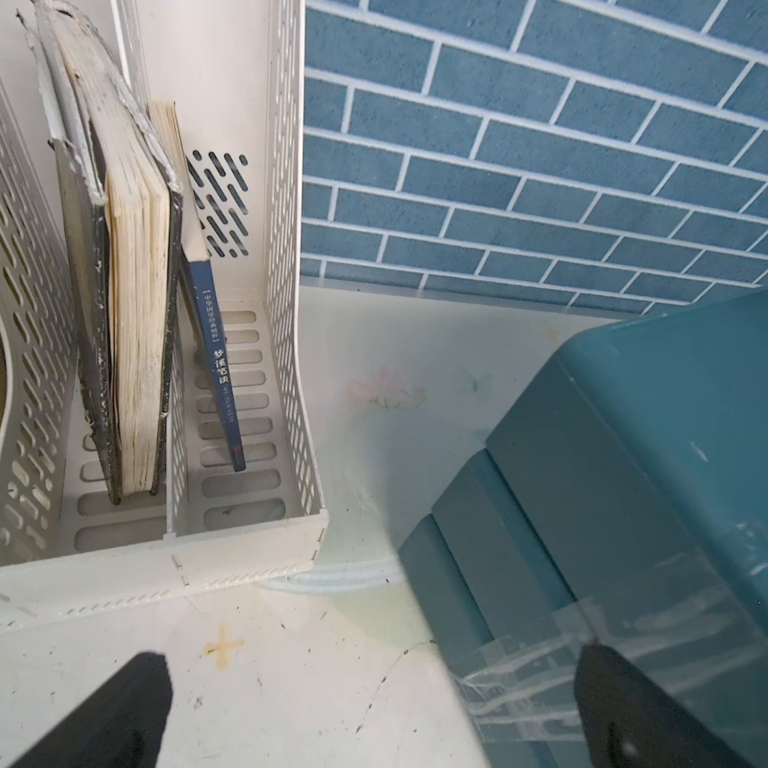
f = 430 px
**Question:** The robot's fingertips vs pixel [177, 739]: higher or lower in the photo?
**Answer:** Higher.

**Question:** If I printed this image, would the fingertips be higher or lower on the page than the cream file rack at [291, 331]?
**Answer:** Lower.

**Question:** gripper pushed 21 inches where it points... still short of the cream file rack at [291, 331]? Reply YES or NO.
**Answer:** NO.

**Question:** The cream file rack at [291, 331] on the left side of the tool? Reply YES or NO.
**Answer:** YES.

